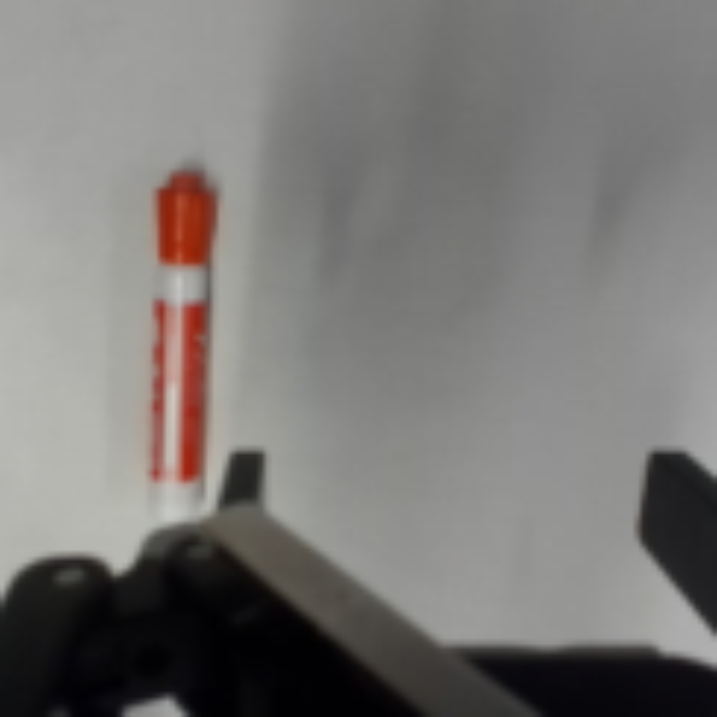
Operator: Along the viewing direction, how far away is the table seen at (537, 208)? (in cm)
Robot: 24.4 cm.
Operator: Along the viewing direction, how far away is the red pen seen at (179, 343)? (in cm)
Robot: 22.5 cm.
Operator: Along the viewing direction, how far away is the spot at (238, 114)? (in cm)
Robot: 22.7 cm.
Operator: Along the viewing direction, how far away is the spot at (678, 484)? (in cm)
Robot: 13.6 cm.
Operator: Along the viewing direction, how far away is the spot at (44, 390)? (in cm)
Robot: 24.3 cm.
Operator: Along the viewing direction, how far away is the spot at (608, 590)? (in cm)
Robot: 28.3 cm.
